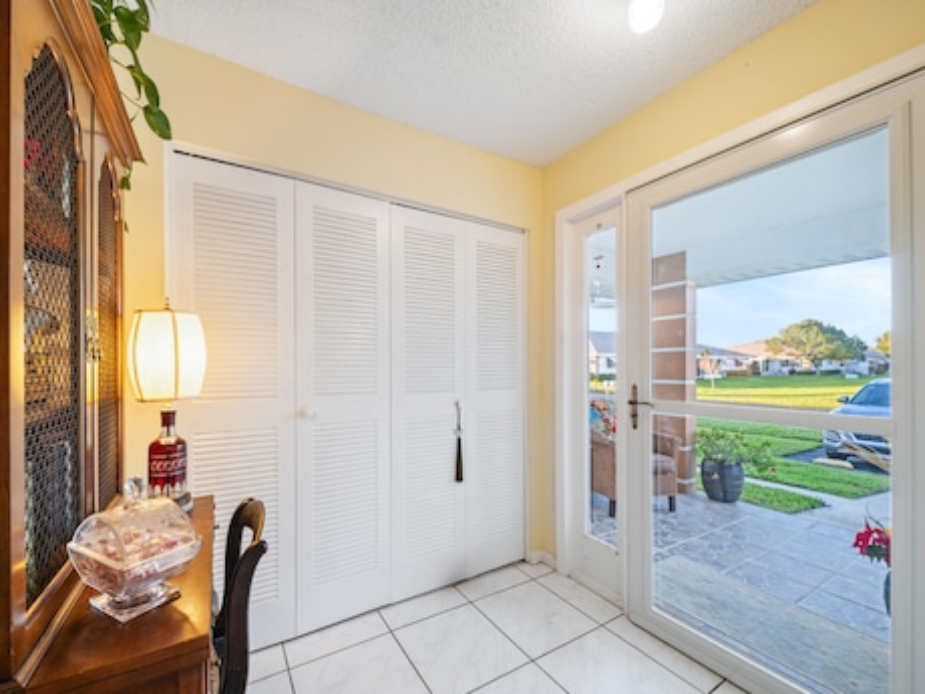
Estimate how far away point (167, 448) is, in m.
1.377
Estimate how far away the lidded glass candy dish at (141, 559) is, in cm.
74.8
